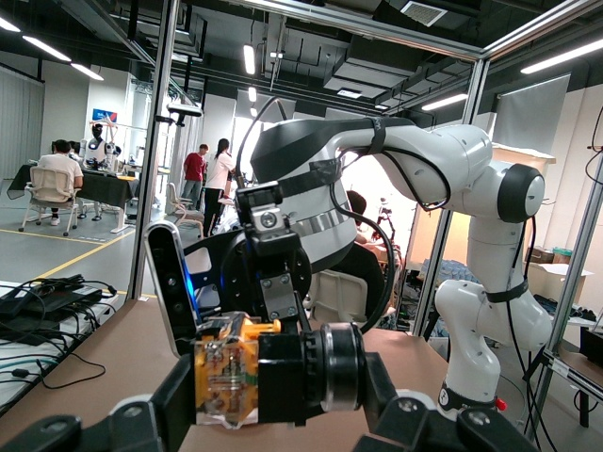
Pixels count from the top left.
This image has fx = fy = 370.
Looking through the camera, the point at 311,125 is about 44.5 centimetres away.
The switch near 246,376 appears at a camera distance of 13.6 centimetres.
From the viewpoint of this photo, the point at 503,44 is 124.5 centimetres away.
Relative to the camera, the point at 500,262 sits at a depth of 73.0 centimetres.
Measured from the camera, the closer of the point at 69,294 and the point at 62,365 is the point at 62,365.
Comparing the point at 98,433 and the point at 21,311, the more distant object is the point at 21,311.
